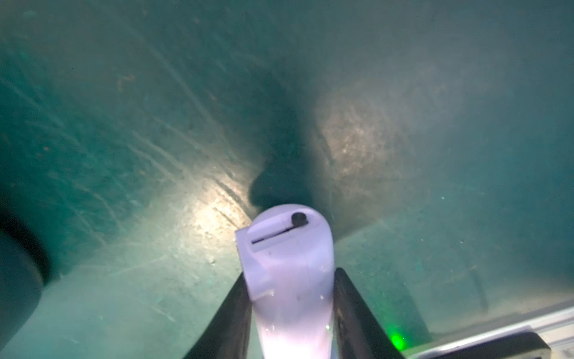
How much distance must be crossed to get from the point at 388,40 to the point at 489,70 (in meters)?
0.04

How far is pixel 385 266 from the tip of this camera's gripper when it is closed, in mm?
62

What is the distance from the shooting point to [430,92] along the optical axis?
0.08 m

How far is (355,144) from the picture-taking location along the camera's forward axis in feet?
0.28

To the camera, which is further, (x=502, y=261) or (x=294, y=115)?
(x=502, y=261)

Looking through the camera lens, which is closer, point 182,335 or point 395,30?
point 395,30

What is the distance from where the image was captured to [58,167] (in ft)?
0.28

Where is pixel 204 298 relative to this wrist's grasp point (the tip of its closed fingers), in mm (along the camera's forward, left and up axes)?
(28, 51, -22)

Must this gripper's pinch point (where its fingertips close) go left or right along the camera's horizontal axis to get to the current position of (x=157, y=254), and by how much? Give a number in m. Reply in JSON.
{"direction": "left", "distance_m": 0.069}

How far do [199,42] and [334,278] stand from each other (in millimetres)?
101

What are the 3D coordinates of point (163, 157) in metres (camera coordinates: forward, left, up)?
(0.084, 0.052, 0.005)

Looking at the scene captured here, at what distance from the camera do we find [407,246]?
0.11 metres

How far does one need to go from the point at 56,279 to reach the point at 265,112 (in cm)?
14.5

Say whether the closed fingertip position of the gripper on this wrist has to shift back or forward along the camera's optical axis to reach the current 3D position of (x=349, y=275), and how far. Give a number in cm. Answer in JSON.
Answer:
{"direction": "forward", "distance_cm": 2.5}

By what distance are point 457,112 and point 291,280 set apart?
91 millimetres

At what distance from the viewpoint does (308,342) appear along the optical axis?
82 mm

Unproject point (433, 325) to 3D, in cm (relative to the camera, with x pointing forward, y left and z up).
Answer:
(14.6, -10.8, -10.5)

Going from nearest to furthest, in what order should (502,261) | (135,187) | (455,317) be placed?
1. (135,187)
2. (502,261)
3. (455,317)

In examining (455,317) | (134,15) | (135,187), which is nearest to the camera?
(134,15)

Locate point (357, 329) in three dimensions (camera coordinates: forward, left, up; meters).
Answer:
(0.066, -0.023, -0.049)

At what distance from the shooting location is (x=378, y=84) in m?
0.08

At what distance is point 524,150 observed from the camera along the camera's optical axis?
91 mm

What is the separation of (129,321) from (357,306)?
0.479 ft

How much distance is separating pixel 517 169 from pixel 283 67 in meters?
0.12

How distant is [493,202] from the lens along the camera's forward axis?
102 mm

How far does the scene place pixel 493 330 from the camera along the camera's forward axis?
0.15 m

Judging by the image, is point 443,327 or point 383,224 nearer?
point 383,224
